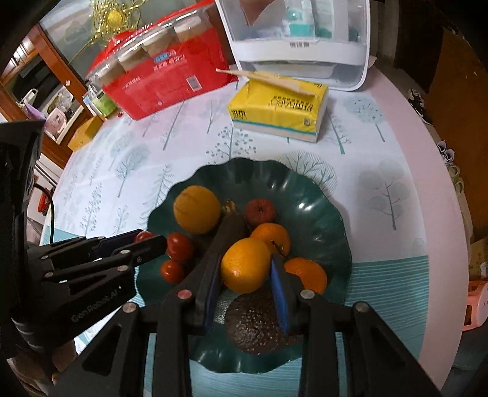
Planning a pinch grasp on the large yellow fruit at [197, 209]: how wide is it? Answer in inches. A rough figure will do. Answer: 2 inches.
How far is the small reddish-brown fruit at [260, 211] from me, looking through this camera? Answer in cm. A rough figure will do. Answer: 18 centimeters.
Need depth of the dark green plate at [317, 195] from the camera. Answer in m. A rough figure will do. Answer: 0.18 meters.
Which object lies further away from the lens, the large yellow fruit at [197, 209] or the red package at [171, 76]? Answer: The red package.
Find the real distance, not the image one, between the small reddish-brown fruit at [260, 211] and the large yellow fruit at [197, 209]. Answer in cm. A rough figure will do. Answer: 6 centimeters.
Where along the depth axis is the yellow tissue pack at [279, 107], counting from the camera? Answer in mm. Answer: 211 millimeters.
